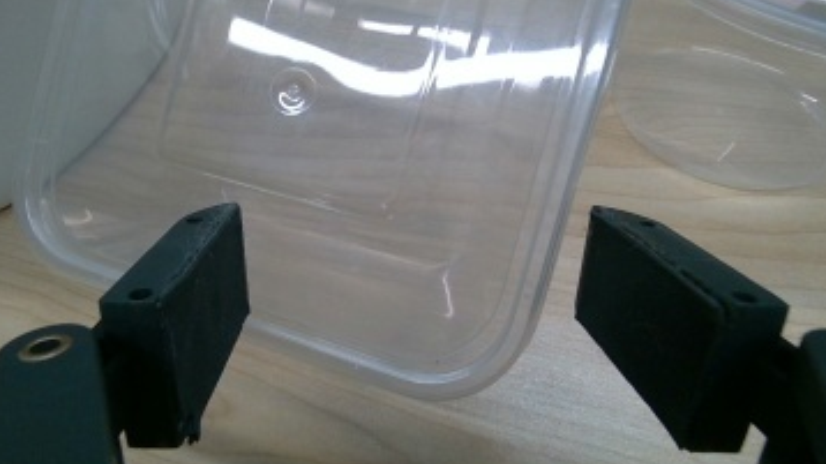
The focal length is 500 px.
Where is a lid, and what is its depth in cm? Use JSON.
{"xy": [365, 100], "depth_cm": 20.1}
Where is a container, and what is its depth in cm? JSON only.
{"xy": [737, 86], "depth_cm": 21.5}
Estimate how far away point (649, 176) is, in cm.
18.3
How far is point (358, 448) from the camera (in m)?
0.12
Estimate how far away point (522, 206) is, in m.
0.17
